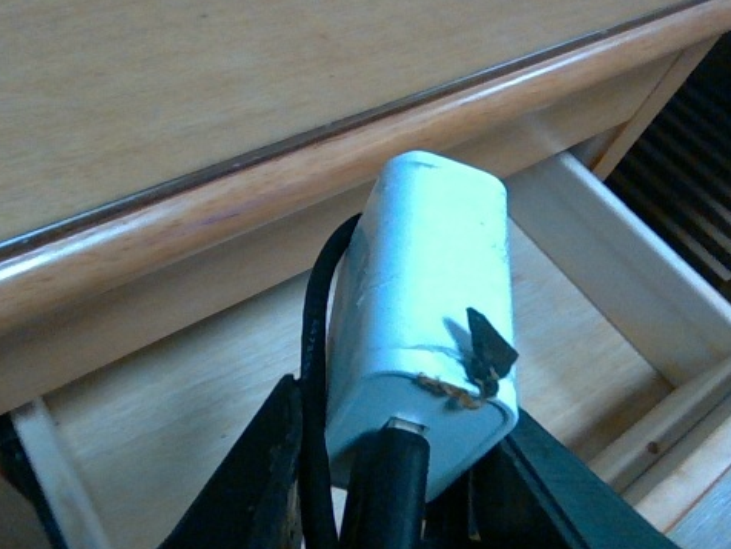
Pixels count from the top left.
**The point at (360, 151): more than 400 millimetres from the lens or not? True or false?**
false

**Estimate the camera's range to the point at (126, 462). No need to be exact.**
Approximately 302 millimetres.

**How far does the point at (705, 382) lie from the point of view of this shot? No need to be exact.**
Somewhere near 337 millimetres.

**From this vantage point, how far off is the point at (117, 428)? No need to be exact.**
Close to 311 millimetres.

**Compute the norm of the vector from the point at (705, 382) to the point at (581, 272). No need to be exact.**
roughly 102 millimetres

**In this picture, how far from the camera is the point at (581, 272)? No need to be exact.**
Maybe 410 millimetres.

**Which one's nearer, the point at (102, 539) or the point at (496, 488)?**
The point at (496, 488) is nearer.

